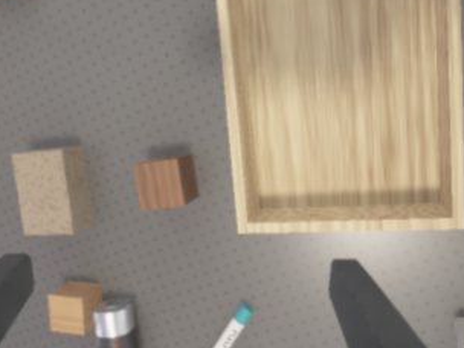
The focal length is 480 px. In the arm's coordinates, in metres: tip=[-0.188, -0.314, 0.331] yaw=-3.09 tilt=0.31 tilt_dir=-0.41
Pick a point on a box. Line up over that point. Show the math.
Box: pixel (54, 191)
Where the gripper would land: (291, 161)
Offset right in the picture ~ -0.185 m
Offset up in the picture ~ -0.030 m
Picture right, in the arm's axes = (cos(yaw), sin(yaw)) = (cos(-3.09), sin(-3.09)) = (-0.999, -0.052)
Picture up, in the arm's axes = (-sin(yaw), cos(yaw)) = (0.052, -0.999)
Move = offset right * picture right + offset up * picture up = -0.185 * (-0.999, -0.052) + (-0.030) * (0.052, -0.999) = (0.183, 0.040) m
New position = tip + move = (-0.188, -0.314) + (0.183, 0.040) = (-0.005, -0.274) m
Length of the move = sqrt(0.183**2 + 0.040**2) = 0.187 m
Already lined up (within 0.02 m)? 0.187 >= 0.02, so no
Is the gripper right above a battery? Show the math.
Battery: pixel (116, 339)
Where the gripper would land: (291, 161)
Offset right in the picture ~ -0.134 m
Offset up in the picture ~ -0.151 m
Picture right, in the arm's axes = (cos(yaw), sin(yaw)) = (cos(-3.09), sin(-3.09)) = (-0.999, -0.052)
Picture up, in the arm's axes = (-sin(yaw), cos(yaw)) = (0.052, -0.999)
Move = offset right * picture right + offset up * picture up = -0.134 * (-0.999, -0.052) + (-0.151) * (0.052, -0.999) = (0.126, 0.158) m
New position = tip + move = (-0.188, -0.314) + (0.126, 0.158) = (-0.062, -0.156) m
Length of the move = sqrt(0.126**2 + 0.158**2) = 0.202 m
Lined up (within 0.02 m)? 0.202 >= 0.02, so no
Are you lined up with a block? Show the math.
Block: pixel (167, 182)
Where the gripper would land: (291, 161)
Offset right in the picture ~ -0.087 m
Offset up in the picture ~ -0.016 m
Picture right, in the arm's axes = (cos(yaw), sin(yaw)) = (cos(-3.09), sin(-3.09)) = (-0.999, -0.052)
Picture up, in the arm's axes = (-sin(yaw), cos(yaw)) = (0.052, -0.999)
Move = offset right * picture right + offset up * picture up = -0.087 * (-0.999, -0.052) + (-0.016) * (0.052, -0.999) = (0.086, 0.021) m
New position = tip + move = (-0.188, -0.314) + (0.086, 0.021) = (-0.102, -0.293) m
Length of the move = sqrt(0.086**2 + 0.021**2) = 0.089 m
Lined up (within 0.02 m)? 0.089 >= 0.02, so no
